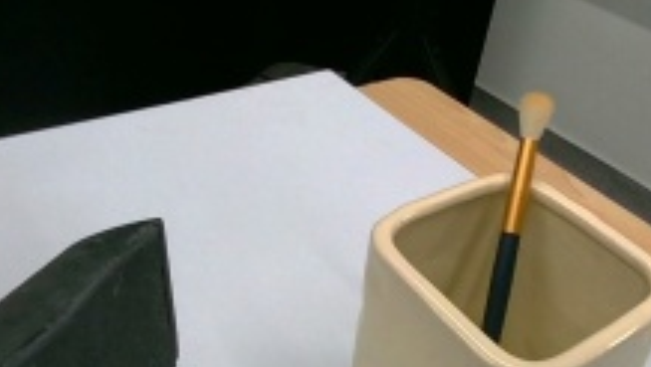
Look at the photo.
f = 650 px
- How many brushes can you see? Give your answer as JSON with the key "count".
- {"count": 1}
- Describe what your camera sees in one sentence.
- A brush with a pale tip and a black and gold handle stands in a cream-coloured, square-rimmed container beside a white surface, with a dark, angular object at the lower left and a wooden surface behind.
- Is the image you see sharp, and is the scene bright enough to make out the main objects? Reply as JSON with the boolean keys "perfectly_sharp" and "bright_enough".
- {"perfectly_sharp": false, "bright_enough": true}
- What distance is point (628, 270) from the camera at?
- Approximately 208 mm.
